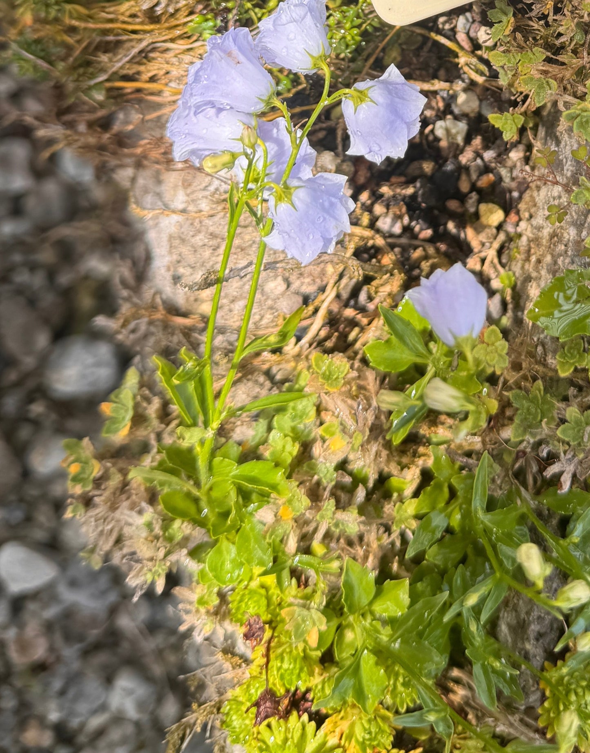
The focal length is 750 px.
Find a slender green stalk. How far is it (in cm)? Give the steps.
Location: (226, 257)
Opposite edges: (205, 357), (252, 156)
Size in pixels = √((252 - 205)² + (357 - 156)²) = 206 px
Physical size ≈ 6.6 cm
Distance from the camera = focal length × physical size / size in pixels = 750 × 6.6 / 206 = 24.0 cm
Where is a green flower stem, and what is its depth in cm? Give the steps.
Location: (244, 327)
Opposite edges: (215, 429), (271, 220)
Size in pixels = √((271 - 215)² + (429 - 220)²) = 216 px
Physical size ≈ 7.4 cm
Distance from the camera = focal length × physical size / size in pixels = 750 × 7.4 / 216 = 25.7 cm
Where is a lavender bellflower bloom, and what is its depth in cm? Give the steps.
Location: (384, 116)
Opposite edges: (364, 156), (402, 76)
Size in pixels = √((402 - 364)² + (156 - 76)²) = 89 px
Physical size ≈ 3.0 cm
Distance from the camera = focal length × physical size / size in pixels = 750 × 3.0 / 89 = 25.3 cm
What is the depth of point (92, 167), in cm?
29.9
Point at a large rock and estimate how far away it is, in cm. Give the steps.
Location: (200, 250)
Opposite edges: (131, 185), (291, 312)
Size in pixels = √((291 - 131)² + (312 - 185)²) = 204 px
Physical size ≈ 8.5 cm
Distance from the camera = focal length × physical size / size in pixels = 750 × 8.5 / 204 = 31.2 cm
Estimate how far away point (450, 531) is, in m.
0.291
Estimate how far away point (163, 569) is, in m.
0.288
